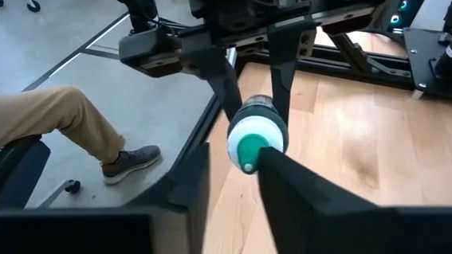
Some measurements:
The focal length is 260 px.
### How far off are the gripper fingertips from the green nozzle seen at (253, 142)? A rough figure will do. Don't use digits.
Ten millimetres

